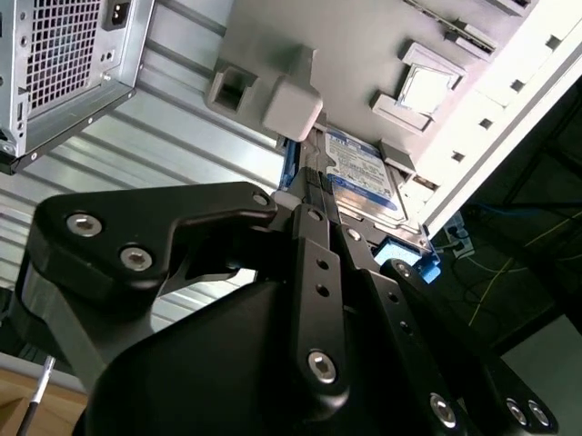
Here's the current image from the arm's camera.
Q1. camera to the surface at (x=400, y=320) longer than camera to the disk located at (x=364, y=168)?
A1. Nope.

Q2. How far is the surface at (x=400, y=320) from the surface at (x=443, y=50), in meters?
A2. Around 0.292 meters.

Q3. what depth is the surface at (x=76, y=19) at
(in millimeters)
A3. Around 229 millimeters.

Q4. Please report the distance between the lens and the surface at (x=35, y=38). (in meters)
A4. Around 0.197 meters.

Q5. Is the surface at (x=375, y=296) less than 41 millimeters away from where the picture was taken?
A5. Nope.

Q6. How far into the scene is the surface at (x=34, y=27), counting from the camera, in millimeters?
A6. Around 194 millimeters.

